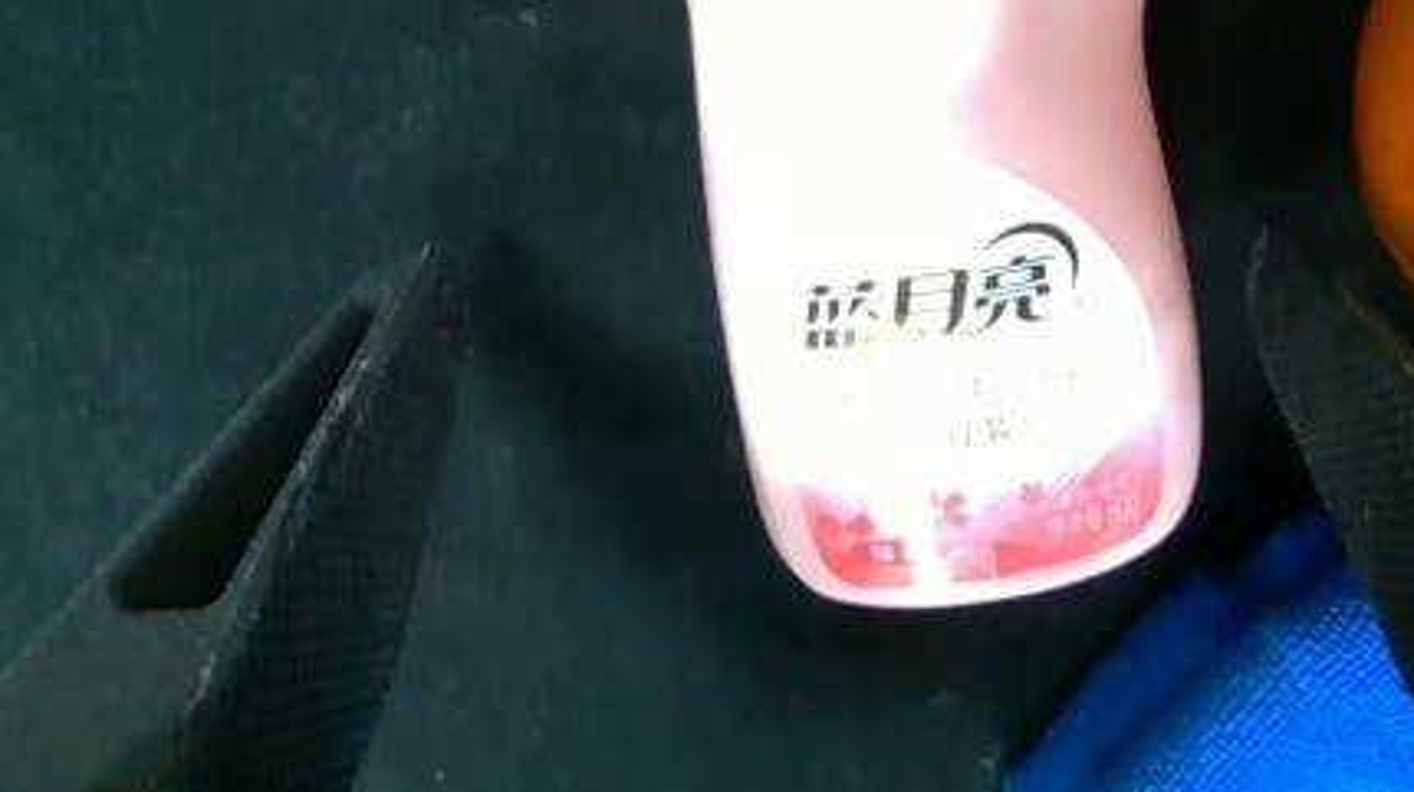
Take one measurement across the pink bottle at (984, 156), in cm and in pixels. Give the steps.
True span ≈ 4.5 cm
Edges: (704, 163), (1157, 153)
Span in the image = √((1157 − 704)² + (163 − 153)²) = 453 px
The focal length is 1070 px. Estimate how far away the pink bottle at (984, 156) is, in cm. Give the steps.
Distance = focal length × true span ÷ span in the image = 1070 × 4.5 ÷ 453 = 10.6 cm
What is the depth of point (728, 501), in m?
0.152
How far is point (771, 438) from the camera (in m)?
0.116
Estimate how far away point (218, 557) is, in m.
0.079
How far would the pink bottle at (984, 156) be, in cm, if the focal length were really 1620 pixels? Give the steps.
Distance = focal length × true span ÷ span in the image = 1620 × 4.5 ÷ 453 = 16.1 cm
